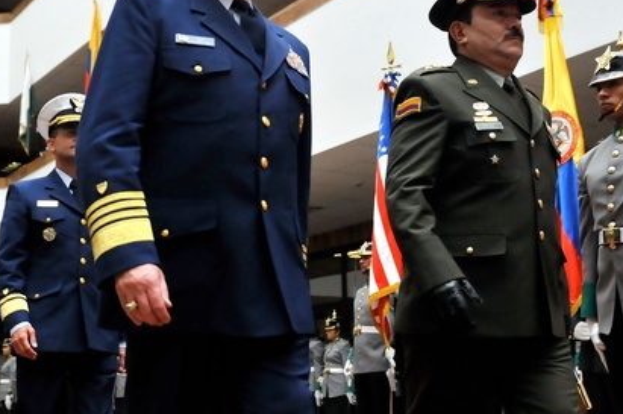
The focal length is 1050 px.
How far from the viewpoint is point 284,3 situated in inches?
594

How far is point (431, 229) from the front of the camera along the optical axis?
247 cm

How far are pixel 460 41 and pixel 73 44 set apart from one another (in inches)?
529

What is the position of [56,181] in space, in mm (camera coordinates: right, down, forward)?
(-1005, -100, 4132)

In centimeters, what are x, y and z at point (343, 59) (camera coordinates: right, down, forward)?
(30, -139, 1002)

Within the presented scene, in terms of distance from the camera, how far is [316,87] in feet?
33.9

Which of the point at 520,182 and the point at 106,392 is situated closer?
the point at 520,182

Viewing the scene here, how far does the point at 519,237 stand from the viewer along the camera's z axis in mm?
2600

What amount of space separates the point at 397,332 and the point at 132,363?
29.7 inches

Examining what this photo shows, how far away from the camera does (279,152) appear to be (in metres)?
2.23

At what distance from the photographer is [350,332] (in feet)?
46.2

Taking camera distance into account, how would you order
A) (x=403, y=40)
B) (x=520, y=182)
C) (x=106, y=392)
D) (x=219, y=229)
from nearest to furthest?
(x=219, y=229) < (x=520, y=182) < (x=106, y=392) < (x=403, y=40)

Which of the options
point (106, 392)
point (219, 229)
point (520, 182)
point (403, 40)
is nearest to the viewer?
point (219, 229)

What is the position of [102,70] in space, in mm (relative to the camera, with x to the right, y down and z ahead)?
(-432, -281, 2172)

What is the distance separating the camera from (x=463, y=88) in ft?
8.92

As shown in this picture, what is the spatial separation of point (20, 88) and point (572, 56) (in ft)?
38.7

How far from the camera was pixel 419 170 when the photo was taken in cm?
258

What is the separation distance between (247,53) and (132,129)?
0.32m

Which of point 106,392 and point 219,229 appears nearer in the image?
point 219,229

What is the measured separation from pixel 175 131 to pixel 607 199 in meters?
1.81

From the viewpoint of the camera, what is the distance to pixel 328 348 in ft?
38.6

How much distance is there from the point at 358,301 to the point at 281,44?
762 cm
